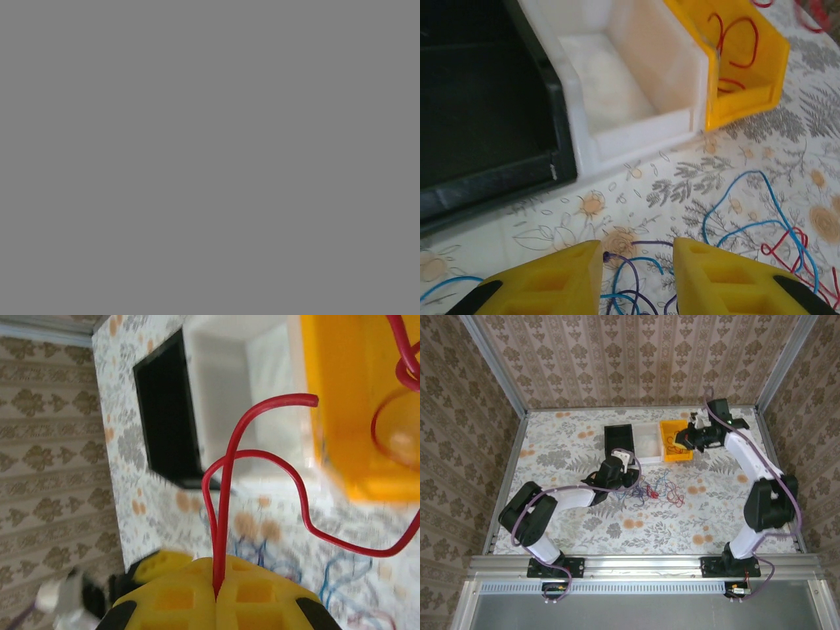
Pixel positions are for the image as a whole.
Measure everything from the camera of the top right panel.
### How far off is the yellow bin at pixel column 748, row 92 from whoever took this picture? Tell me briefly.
The yellow bin at pixel column 748, row 92 appears at a camera distance of 25.2 cm.

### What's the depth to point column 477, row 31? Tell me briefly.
In camera coordinates, point column 477, row 31 has a depth of 22.5 cm.

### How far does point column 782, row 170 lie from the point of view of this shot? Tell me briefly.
Along the camera's viewing axis, point column 782, row 170 is 28.0 cm out.

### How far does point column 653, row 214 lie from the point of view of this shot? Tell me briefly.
Relative to the camera, point column 653, row 214 sits at a depth of 21.0 cm.

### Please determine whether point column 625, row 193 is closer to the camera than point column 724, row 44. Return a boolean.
True

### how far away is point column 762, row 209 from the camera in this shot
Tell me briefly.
The distance from the camera to point column 762, row 209 is 24.6 cm.

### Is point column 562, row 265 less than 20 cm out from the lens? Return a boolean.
True

